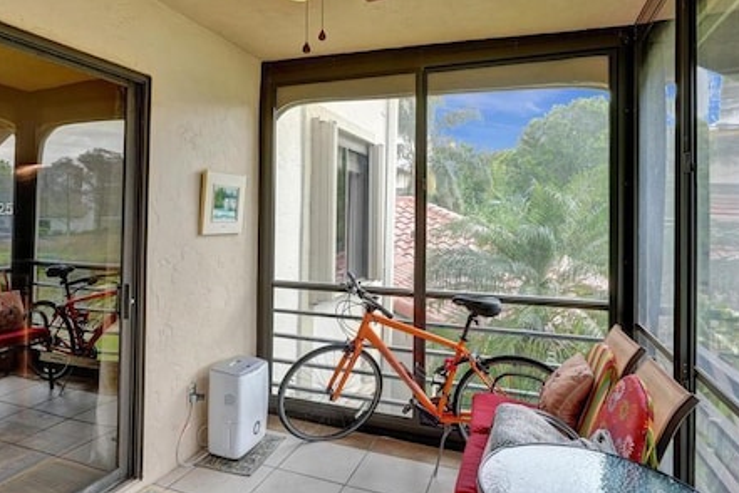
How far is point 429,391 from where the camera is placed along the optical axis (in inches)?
127

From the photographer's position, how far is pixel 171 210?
2.65 metres

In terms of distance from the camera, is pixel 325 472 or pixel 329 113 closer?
pixel 325 472

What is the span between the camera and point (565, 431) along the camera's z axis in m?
2.12

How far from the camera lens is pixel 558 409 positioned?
2.32 meters

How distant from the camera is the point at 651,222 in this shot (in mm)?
2594

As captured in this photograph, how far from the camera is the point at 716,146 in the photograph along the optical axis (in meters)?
1.74

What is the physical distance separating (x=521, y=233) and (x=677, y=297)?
1225 millimetres

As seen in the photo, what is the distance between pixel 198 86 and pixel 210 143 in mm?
349

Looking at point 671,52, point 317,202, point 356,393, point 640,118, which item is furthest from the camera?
point 317,202

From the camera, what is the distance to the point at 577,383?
2.33 meters

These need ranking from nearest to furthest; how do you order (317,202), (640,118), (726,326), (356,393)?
(726,326)
(640,118)
(356,393)
(317,202)

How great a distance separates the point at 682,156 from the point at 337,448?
2.46 m

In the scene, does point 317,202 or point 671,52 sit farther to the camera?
point 317,202

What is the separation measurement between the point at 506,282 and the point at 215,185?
195 centimetres

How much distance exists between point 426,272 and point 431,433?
103 centimetres

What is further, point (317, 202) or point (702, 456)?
point (317, 202)

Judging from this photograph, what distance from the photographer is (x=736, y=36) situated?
1.59m

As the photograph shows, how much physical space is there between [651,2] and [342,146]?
7.89 ft

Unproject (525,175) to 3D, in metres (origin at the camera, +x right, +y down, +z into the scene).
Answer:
(0.98, -0.46, 3.16)

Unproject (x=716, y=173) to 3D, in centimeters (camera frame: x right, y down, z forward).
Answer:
(117, -26, 174)

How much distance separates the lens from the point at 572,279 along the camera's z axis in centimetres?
312

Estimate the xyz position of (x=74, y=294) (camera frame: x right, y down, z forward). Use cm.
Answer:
(-149, 24, 237)
